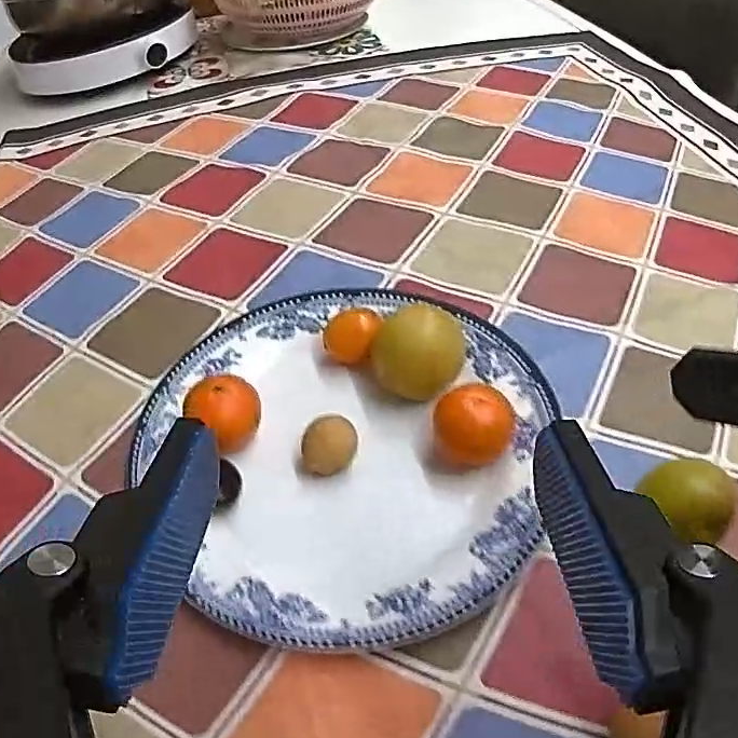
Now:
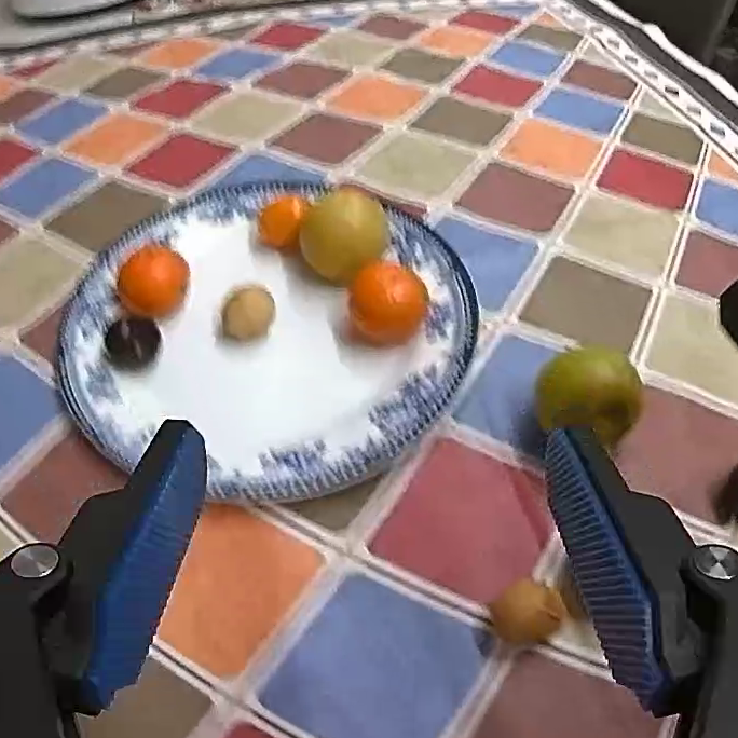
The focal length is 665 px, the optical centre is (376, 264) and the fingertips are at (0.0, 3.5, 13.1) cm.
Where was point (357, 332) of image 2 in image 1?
[445, 458]
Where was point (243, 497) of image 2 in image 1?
[354, 646]
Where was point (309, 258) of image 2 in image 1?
[383, 378]
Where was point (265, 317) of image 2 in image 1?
[348, 448]
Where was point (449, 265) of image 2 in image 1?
[527, 373]
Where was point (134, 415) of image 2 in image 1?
[223, 566]
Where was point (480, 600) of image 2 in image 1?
[594, 718]
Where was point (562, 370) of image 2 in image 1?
[660, 487]
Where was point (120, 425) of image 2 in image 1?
[212, 578]
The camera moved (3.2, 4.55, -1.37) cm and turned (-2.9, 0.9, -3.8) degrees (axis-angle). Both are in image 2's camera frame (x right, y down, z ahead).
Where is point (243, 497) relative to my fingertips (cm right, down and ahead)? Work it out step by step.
Same point in image 1: (354, 646)
Lens distortion: too large to triangulate
Estimated depth ≈ 25.6 cm
Right of the camera ≈ -5.4 cm
Down from the camera ≈ 9.5 cm
Offset = (right, down, depth) − fingertips = (-5.4, 9.5, 25.6) − (0.0, 3.5, 13.1) = (-5.4, 6.0, 12.5) cm
Is that point where the fingertips would close? no
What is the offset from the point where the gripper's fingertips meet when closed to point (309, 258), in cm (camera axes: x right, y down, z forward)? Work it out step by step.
Same point in image 1: (383, 378)
Lens distortion: small
Without the rotation = (383, 378) rotated by (2.9, -0.9, 3.8) degrees = (366, 344)
Disparity in y = 344 − 258 = 86 px
Pixels from centre = 344 − 264 = 80 px
Depth = (focal length × move down − pixels from centre × move ahead) ÷ disparity = (665 × 4.55 − 80 × (-1.37)) ÷ 86 = (3025.75 − (-109.6)) ÷ 86 = 3135.35 ÷ 86 = 36.5 cm
Right of the camera = (x − centre x) × depth ÷ focal length = (309 − 376) × 36.5 ÷ 665 = -3.7 cm
Down from the camera = (y − centre y) × depth ÷ focal length = (258 − 264) × 36.5 ÷ 665 = -0.3 cm
Offset = (right, down, depth) − fingertips = (-3.7, -0.3, 36.5) − (0.0, 3.5, 13.1) = (-3.7, -3.8, 23.4) cm
Is that point where the fingertips would close? no
